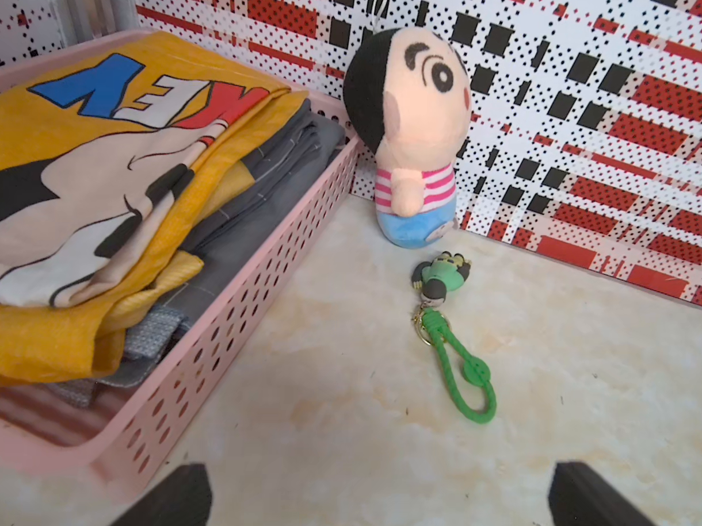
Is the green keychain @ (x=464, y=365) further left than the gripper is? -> Nope.
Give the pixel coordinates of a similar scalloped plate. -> I can't tell, because I don't see any similar scalloped plate.
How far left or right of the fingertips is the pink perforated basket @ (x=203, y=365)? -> 3.9 in left.
